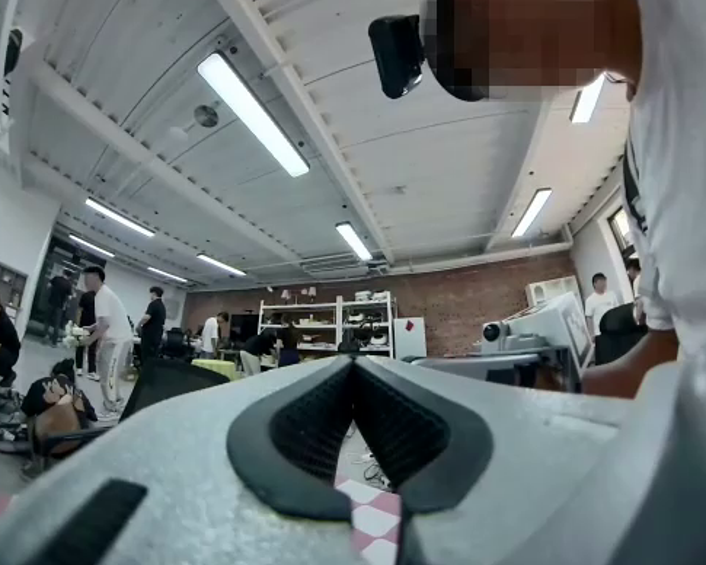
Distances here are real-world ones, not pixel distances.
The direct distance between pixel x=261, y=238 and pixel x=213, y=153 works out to 1.89 meters.
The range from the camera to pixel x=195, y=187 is 2.38 meters.
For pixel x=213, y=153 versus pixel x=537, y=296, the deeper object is pixel x=537, y=296.
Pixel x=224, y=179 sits 2.35 meters from the camera.
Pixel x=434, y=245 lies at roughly 4.19 meters from the camera.
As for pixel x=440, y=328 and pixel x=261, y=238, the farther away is pixel x=440, y=328.
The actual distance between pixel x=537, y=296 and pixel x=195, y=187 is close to 6.28 meters.
